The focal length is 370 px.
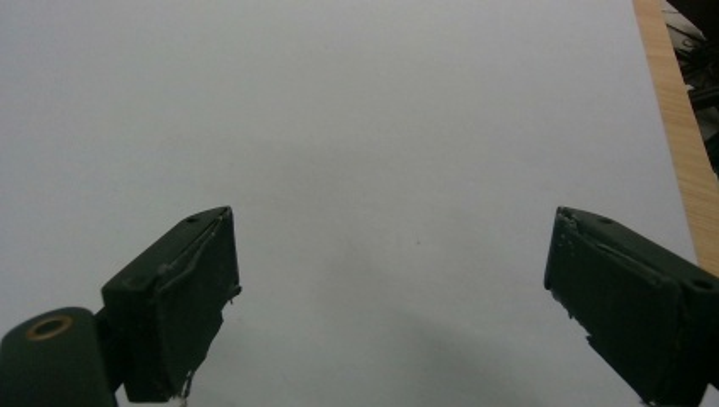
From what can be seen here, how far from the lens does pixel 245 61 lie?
8.33 inches

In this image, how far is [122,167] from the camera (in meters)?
0.167

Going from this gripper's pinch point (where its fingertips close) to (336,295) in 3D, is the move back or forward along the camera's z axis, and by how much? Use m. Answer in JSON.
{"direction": "forward", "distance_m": 0.027}

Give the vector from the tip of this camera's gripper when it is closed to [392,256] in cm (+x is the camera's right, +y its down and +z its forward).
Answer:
(0.5, 1.3, 3.8)

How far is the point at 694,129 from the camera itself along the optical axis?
0.773 feet

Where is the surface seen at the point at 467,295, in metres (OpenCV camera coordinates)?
(0.043, 0.036, 0.144)

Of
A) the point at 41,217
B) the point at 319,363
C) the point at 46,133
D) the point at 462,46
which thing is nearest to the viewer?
the point at 319,363

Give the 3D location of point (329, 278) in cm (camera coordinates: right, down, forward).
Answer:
(-1.1, 2.9, 14.3)

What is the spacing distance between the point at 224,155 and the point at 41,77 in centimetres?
12.0

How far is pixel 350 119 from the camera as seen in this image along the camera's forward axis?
19.1cm

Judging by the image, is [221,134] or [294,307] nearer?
[294,307]

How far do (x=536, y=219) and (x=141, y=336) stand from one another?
0.517 feet

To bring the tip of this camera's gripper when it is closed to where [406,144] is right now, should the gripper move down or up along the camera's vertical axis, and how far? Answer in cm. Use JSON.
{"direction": "up", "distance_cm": 3.8}

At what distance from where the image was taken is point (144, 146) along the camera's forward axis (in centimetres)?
17.4

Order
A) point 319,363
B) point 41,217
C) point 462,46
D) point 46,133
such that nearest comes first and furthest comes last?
1. point 319,363
2. point 41,217
3. point 46,133
4. point 462,46

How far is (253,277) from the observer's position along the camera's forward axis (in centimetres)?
14.1

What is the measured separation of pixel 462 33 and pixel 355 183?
0.480 ft

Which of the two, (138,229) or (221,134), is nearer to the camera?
(138,229)

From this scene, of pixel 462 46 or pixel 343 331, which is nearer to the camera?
pixel 343 331

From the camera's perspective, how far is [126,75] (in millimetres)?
201

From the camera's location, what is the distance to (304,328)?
0.434ft

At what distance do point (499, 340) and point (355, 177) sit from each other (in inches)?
3.54

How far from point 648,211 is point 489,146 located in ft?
0.259

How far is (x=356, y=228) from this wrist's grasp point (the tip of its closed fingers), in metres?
0.045

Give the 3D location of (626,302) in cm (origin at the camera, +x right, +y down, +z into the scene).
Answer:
(5.2, 1.9, 7.0)

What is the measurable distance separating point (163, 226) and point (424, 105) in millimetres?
142

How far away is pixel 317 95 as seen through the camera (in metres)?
0.200
